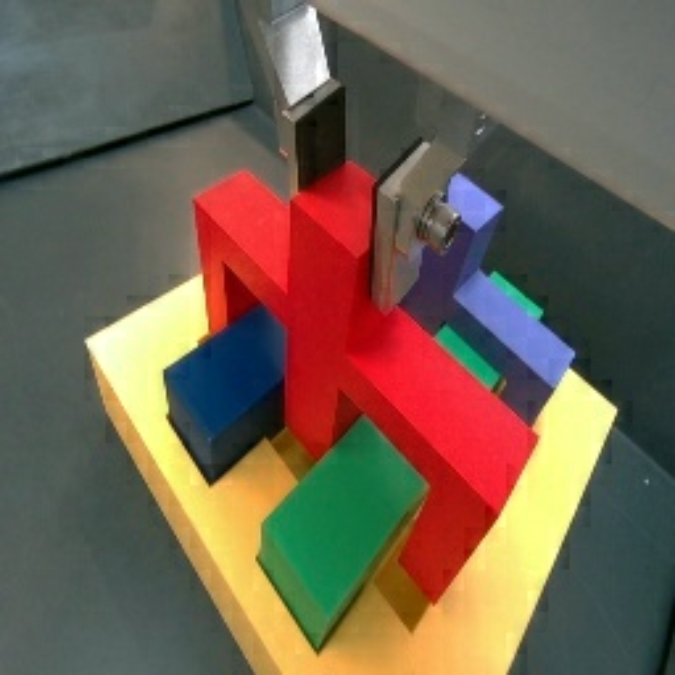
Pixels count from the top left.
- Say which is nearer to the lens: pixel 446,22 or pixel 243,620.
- Pixel 446,22 is nearer the lens.
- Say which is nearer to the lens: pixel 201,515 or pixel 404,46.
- Pixel 404,46 is nearer the lens.
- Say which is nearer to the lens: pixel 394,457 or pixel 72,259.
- Pixel 394,457 is nearer the lens.
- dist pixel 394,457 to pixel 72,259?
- Estimated: 0.291 meters.
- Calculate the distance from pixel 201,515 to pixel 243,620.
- Straight line: 0.038 meters.
